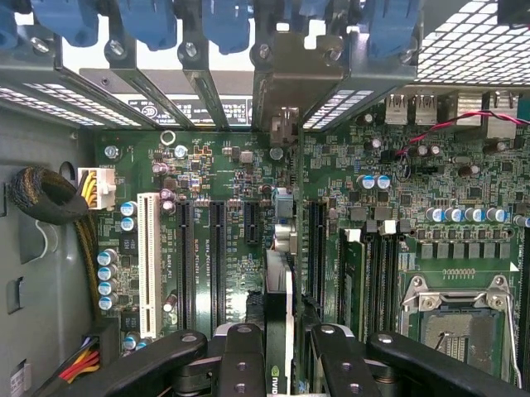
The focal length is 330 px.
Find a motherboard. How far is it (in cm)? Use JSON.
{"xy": [411, 233], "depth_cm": 20.8}
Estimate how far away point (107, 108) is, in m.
0.142
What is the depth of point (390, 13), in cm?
7.9
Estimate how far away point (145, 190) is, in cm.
19.9
